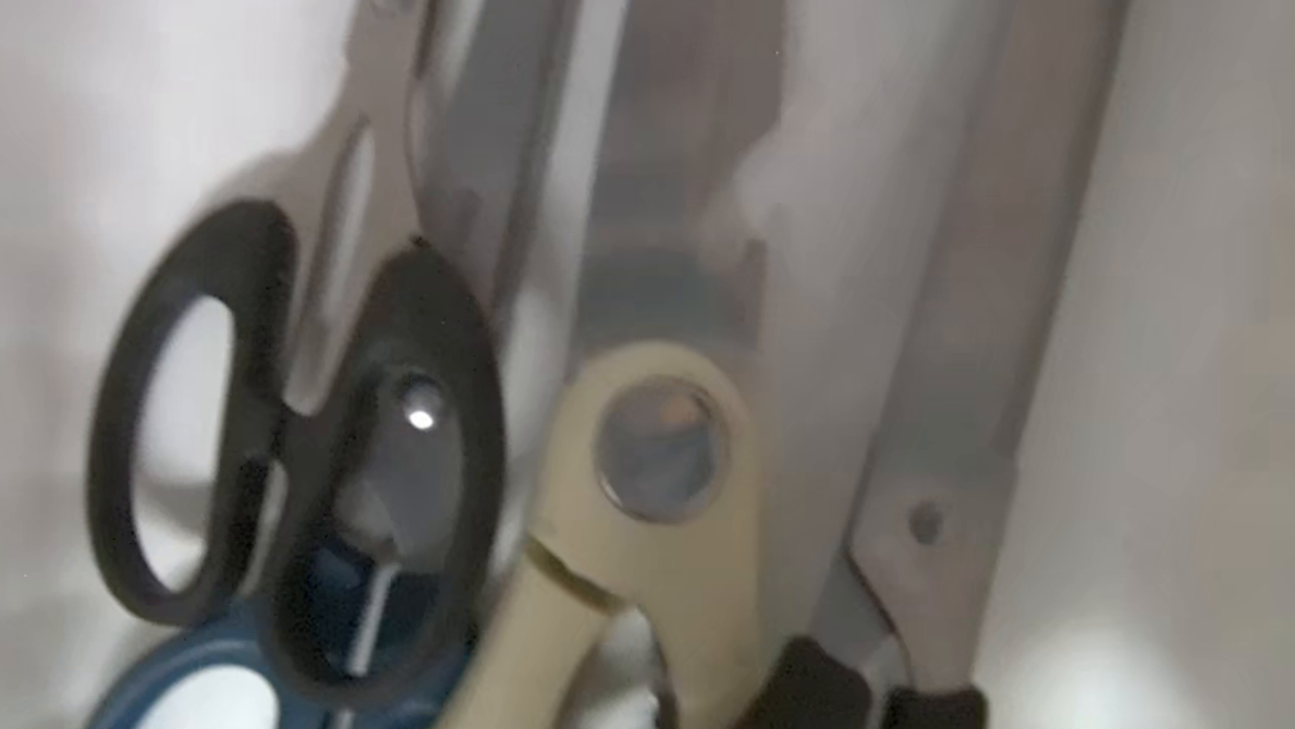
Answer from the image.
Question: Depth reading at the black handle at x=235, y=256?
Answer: 5 inches.

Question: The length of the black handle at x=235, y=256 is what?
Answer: 2 inches.

